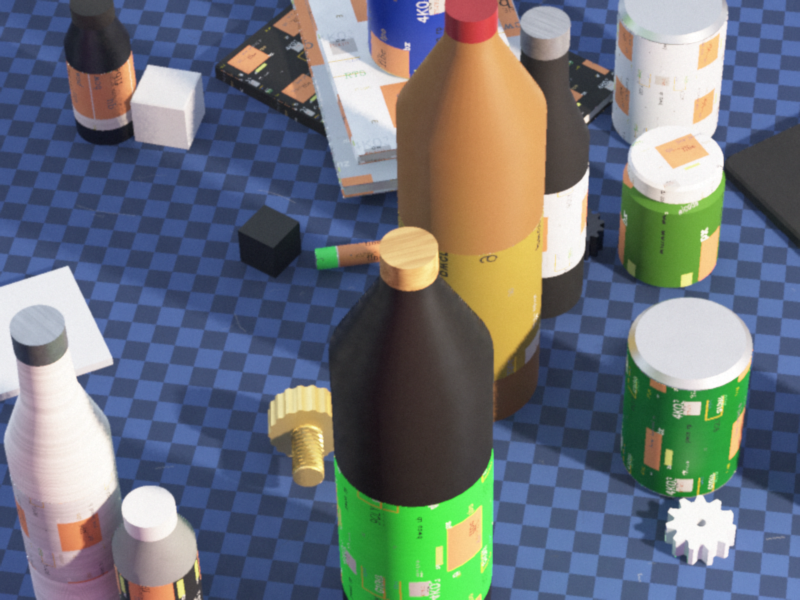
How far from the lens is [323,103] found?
1.797 meters

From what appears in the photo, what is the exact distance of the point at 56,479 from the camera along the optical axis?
56.04 inches

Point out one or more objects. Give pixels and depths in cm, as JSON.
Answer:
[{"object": "can", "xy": [668, 65], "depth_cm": 172.2}, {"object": "bottle", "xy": [100, 72], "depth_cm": 175.5}]

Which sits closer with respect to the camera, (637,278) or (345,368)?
(345,368)

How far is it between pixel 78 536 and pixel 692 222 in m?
0.457

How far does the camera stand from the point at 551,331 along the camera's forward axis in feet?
5.500

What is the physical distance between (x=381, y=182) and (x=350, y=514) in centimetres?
38.8

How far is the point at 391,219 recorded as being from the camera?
5.741 feet

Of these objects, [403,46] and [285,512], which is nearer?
[285,512]

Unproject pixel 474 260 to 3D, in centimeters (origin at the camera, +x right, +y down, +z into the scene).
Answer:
(4.4, -2.3, 151.2)

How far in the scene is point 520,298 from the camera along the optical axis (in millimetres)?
1553

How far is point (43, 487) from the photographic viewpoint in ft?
4.690

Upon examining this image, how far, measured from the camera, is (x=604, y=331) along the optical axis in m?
1.675

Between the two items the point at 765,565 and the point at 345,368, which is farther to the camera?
the point at 765,565

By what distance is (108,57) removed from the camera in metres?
1.749

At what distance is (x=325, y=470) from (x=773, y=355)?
0.303m

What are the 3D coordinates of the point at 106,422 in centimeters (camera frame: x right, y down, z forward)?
(-16.6, 6.9, 144.3)

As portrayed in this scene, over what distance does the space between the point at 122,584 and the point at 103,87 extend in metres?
0.428
